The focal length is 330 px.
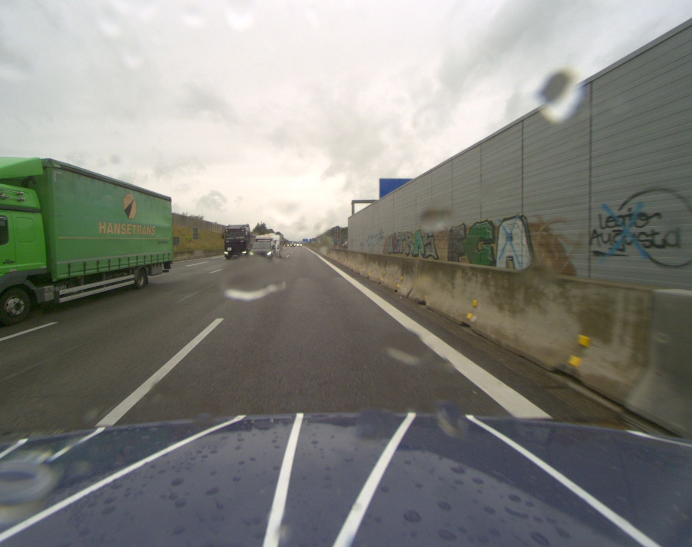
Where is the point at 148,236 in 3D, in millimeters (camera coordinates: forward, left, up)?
(11659, 7567, 1383)

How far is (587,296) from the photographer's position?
24.3 feet

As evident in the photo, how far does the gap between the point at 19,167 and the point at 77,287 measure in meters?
3.64

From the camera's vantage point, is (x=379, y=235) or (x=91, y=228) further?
(x=379, y=235)

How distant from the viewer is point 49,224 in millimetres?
6955

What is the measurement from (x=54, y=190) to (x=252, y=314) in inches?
219

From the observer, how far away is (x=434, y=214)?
14.7 metres

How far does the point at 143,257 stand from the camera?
36.9 ft

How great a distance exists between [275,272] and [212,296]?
812 cm

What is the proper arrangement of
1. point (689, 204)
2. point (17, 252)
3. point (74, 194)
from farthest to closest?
point (74, 194) → point (17, 252) → point (689, 204)

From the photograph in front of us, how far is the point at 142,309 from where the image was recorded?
8300 millimetres

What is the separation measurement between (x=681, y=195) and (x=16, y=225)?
11928 millimetres

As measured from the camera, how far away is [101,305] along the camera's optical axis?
899cm

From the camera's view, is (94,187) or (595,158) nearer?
(595,158)

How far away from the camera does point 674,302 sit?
593cm

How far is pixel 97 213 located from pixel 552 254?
38.9 feet

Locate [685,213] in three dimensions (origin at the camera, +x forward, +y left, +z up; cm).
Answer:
(562, -496, 92)

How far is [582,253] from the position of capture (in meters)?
7.45

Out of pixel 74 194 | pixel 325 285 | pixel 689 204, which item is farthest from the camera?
pixel 325 285

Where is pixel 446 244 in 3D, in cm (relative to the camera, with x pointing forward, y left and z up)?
(1365, -383, 119)

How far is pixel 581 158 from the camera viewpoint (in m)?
7.33

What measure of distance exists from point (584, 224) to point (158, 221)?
13.5 m

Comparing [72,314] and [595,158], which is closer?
[595,158]
